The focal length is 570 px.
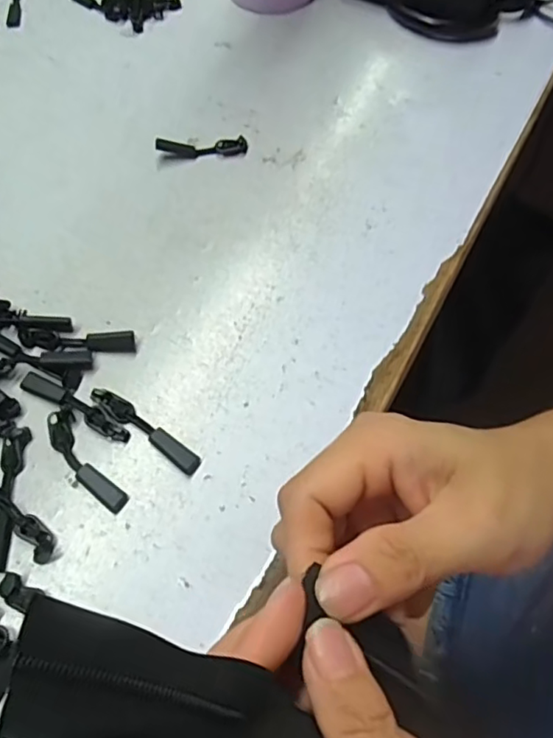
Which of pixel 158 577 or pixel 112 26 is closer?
pixel 158 577

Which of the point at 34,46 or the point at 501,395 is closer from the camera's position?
the point at 34,46

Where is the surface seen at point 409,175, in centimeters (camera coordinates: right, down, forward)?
(7.6, -11.2, 33.0)

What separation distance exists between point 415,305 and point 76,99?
253 millimetres

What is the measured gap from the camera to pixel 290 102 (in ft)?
1.15

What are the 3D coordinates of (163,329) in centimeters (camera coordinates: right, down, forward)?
(-5.7, -2.0, 28.1)

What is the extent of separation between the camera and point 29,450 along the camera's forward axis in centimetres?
25.1

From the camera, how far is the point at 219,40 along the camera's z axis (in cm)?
38.1

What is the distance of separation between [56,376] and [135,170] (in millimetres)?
138

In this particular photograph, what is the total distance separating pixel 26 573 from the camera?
0.23 meters

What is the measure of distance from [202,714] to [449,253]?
24.5 cm

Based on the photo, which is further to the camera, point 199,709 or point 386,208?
point 386,208

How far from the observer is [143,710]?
0.413 ft

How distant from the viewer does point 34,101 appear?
351mm

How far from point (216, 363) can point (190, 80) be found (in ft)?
0.69

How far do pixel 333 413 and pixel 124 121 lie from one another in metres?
0.23

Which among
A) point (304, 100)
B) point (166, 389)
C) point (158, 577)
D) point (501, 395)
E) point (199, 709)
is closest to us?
point (199, 709)

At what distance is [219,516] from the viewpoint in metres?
0.24

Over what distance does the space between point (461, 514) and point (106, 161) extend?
0.27 meters

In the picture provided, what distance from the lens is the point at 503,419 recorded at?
0.79 metres

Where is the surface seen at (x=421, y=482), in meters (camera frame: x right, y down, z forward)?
(0.047, 0.037, 0.199)

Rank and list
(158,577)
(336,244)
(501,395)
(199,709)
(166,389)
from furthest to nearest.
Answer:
(501,395) → (336,244) → (166,389) → (158,577) → (199,709)

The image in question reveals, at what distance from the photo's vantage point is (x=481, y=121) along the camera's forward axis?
1.137ft
